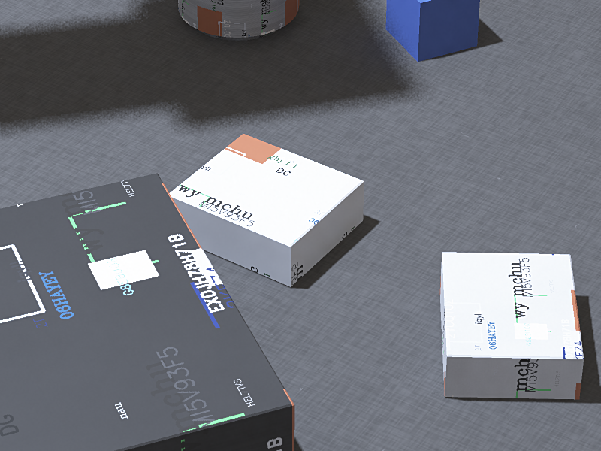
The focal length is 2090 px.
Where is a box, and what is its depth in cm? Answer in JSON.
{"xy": [269, 208], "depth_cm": 115.3}
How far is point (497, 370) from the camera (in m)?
1.06
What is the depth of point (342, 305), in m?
1.13
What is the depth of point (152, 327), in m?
1.02
